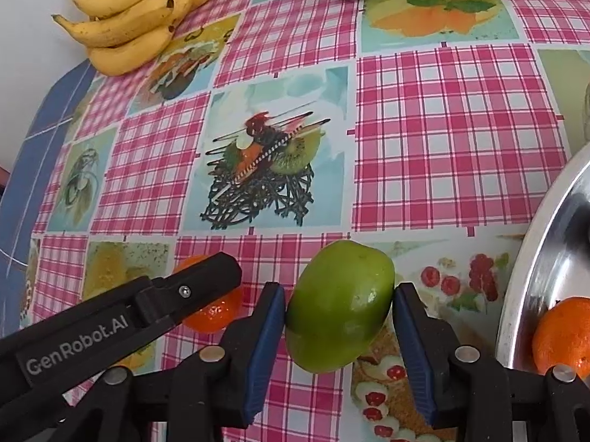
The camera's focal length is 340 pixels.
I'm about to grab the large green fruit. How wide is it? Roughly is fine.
about 3 cm
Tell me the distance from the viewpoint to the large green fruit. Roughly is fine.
about 11 cm
